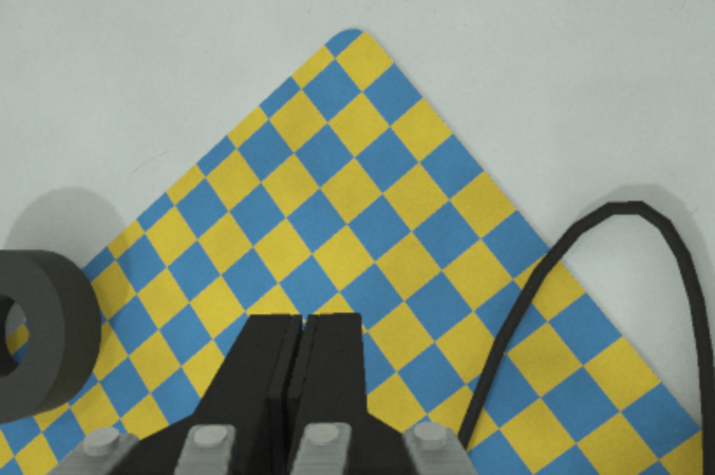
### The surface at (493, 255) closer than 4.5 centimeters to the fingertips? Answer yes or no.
No

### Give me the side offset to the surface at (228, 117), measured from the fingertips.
Left 4.2 centimeters

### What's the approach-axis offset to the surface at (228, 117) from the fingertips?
12.4 centimeters

